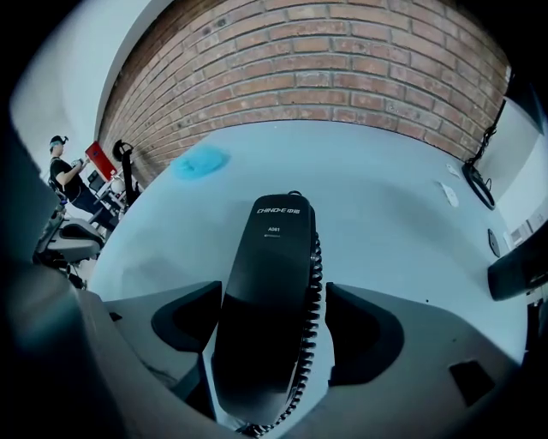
- straight-line distance the surface at <169, 170> to the surface at <175, 215>: 27.8 centimetres
- handset position in the image: <272, 282>
- estimated 3D distance, the surface at <269, 227> to the surface at <283, 302>: 5.1 centimetres
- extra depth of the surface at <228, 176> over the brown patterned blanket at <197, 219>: Not in this picture
